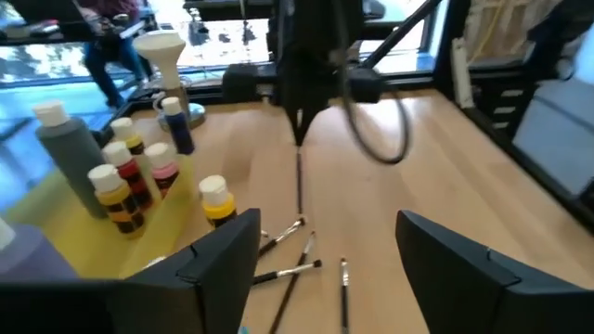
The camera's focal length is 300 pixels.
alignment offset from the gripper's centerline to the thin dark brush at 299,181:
0.012 meters to the left, then 0.120 meters down
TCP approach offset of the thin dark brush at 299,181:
0.336 meters
